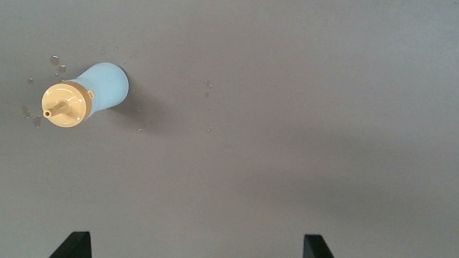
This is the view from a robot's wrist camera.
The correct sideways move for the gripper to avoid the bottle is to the right.
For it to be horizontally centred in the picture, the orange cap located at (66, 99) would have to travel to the right.
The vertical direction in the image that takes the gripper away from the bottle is down.
